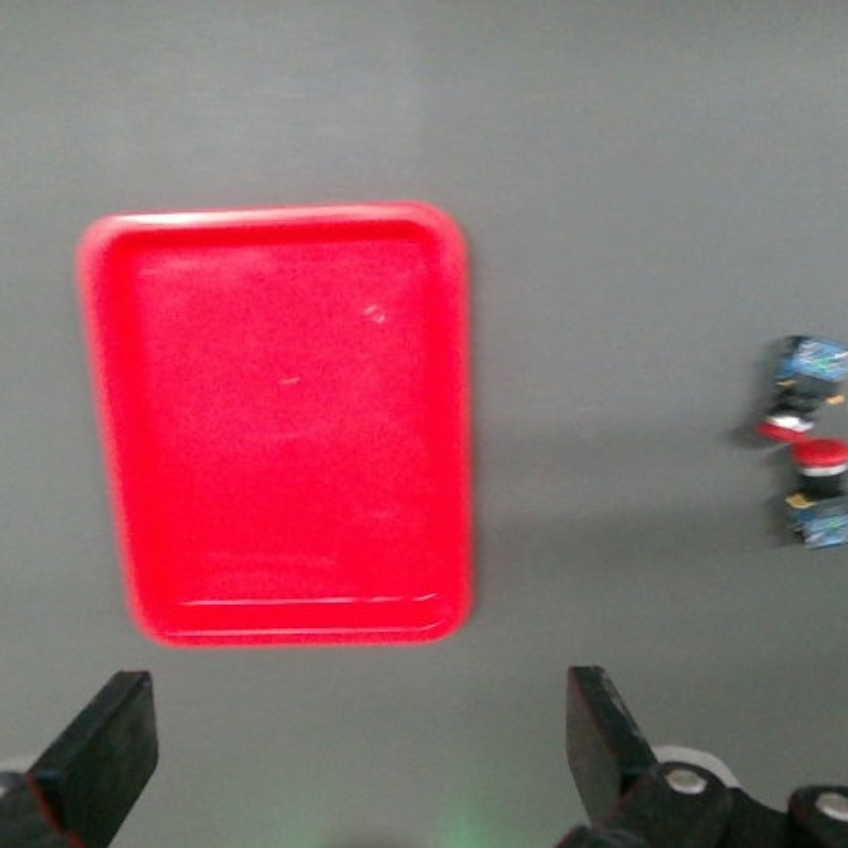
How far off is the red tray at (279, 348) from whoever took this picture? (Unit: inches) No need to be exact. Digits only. 21
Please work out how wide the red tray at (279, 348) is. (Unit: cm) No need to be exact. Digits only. 28
